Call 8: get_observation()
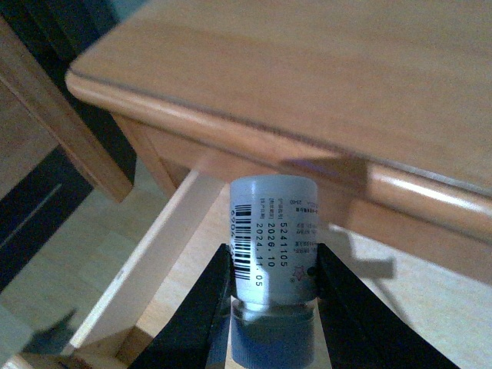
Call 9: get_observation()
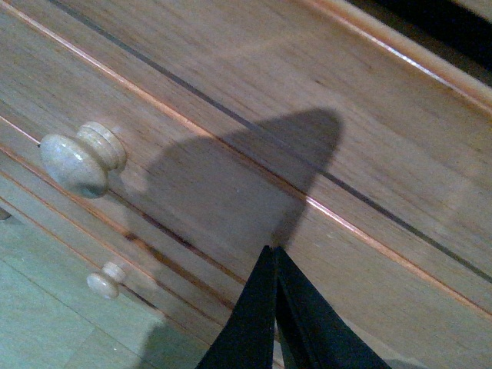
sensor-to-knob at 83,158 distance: 90 mm
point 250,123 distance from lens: 73 mm
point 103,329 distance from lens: 350 mm
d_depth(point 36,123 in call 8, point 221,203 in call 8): 156 mm
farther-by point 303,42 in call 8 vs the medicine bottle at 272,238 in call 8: 130 mm
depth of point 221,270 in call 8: 84 mm
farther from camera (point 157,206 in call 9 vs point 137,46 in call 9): point 157,206 in call 9
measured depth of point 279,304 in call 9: 81 mm
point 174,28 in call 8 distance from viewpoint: 252 mm
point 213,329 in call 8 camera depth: 67 mm
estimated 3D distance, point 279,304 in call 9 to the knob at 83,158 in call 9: 70 mm
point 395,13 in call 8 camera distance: 224 mm
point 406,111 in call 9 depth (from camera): 57 mm
